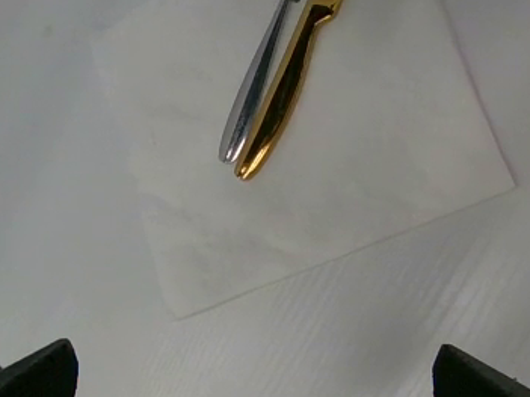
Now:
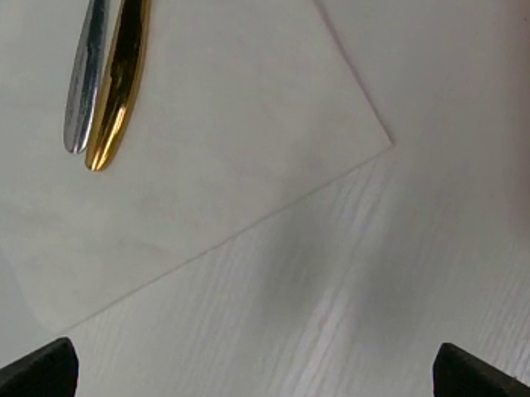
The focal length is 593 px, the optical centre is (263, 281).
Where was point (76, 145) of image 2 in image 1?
[228, 156]
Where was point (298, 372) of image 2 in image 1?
[396, 384]
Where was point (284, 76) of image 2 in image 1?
[423, 116]
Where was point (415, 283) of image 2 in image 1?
[522, 316]
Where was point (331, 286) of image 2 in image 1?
[439, 308]
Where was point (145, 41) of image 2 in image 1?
[304, 76]
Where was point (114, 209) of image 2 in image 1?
[251, 214]
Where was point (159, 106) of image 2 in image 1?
[307, 131]
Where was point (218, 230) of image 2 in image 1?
[342, 244]
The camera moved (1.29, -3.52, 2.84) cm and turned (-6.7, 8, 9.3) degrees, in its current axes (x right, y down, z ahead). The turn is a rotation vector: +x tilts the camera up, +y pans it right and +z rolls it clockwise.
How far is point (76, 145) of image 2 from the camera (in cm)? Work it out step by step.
In image 1: (228, 156)
Lens distortion: small
Corrected for the turn = (228, 156) rotated by (6.7, -8, -9.3) degrees = (115, 93)
Parallax in y = 93 - 145 = -52 px
Pixels from centre = 93 - 281 = -188 px
Depth = (focal length · move down - pixels from centre · move ahead) / parallax = (593 · (-3.52) - (-188) · 2.84) / (-52) = (-2087.36 - (-533.92)) / (-52) = -1553.44 / (-52) = 29.9 cm
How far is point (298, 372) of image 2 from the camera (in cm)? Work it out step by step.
In image 1: (396, 384)
Lens distortion: small
Corrected for the turn = (396, 384) rotated by (6.7, -8, -9.3) degrees = (319, 297)
Parallax in y = 297 - 372 = -75 px
Pixels from centre = 297 - 281 = 16 px
Depth = (focal length · move down - pixels from centre · move ahead) / parallax = (593 · (-3.52) - 16 · 2.84) / (-75) = (-2087.36 - 45.44) / (-75) = -2132.8 / (-75) = 28.4 cm
